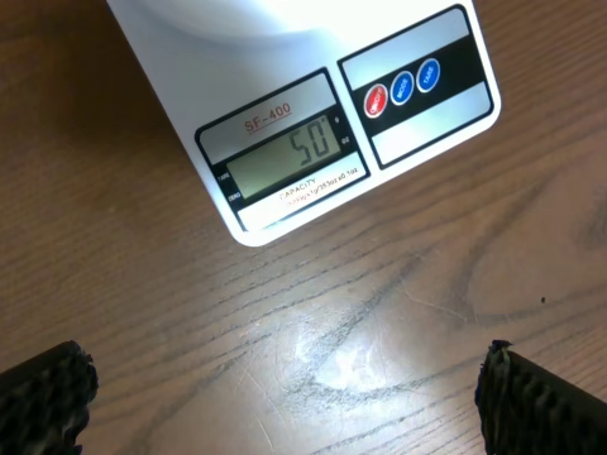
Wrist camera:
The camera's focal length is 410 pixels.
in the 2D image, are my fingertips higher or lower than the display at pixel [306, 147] Lower
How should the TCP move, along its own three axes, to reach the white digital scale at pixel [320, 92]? 1.3 cm to the right, 4.5 cm up, 12.5 cm forward
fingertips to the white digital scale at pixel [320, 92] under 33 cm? Yes
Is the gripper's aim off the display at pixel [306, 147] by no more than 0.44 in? No
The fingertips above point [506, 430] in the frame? Yes
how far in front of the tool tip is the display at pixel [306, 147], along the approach ~11.8 cm
